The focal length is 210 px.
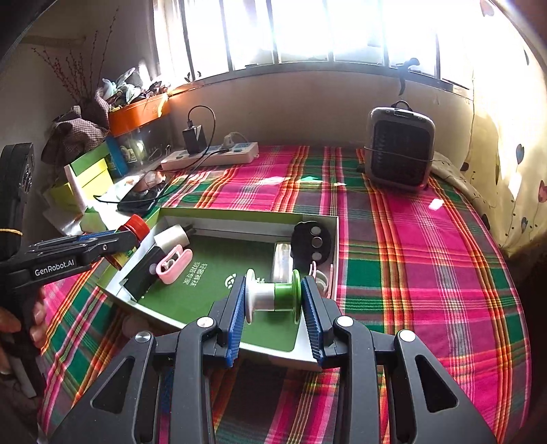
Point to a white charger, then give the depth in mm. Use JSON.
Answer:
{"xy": [171, 237], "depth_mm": 236}

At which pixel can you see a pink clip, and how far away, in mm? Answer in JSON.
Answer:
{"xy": [173, 264], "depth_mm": 207}

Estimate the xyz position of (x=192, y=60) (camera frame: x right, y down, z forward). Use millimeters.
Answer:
(-250, -530, 463)

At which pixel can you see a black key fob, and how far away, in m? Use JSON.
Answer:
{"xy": [313, 244], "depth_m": 0.200}

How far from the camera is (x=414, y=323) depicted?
0.470 feet

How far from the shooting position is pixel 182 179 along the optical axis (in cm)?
42.5

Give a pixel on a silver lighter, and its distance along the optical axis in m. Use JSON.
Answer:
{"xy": [282, 261], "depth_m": 0.205}

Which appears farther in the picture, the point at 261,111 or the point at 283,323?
the point at 261,111

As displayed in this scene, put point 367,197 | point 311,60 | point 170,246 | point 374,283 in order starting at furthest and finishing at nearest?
point 311,60, point 367,197, point 170,246, point 374,283

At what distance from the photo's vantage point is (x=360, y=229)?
0.245 metres

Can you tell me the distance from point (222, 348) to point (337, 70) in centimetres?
55.4

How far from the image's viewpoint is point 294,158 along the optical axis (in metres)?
0.433

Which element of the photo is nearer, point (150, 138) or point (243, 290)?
point (243, 290)

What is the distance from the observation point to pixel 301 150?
47.0 centimetres

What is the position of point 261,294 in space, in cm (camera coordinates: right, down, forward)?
(-0.6, 3.5, 11.0)

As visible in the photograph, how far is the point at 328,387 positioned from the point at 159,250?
21.6 cm

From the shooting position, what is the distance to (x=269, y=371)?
5.32 inches

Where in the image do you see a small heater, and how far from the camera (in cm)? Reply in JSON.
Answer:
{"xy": [398, 155], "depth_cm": 26.9}

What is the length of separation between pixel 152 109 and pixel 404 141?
0.654m

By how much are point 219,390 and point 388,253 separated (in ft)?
0.703

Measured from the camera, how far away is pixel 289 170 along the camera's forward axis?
15.30 inches

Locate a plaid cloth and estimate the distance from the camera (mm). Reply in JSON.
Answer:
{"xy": [427, 273], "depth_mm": 180}

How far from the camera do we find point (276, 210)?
11.57 inches
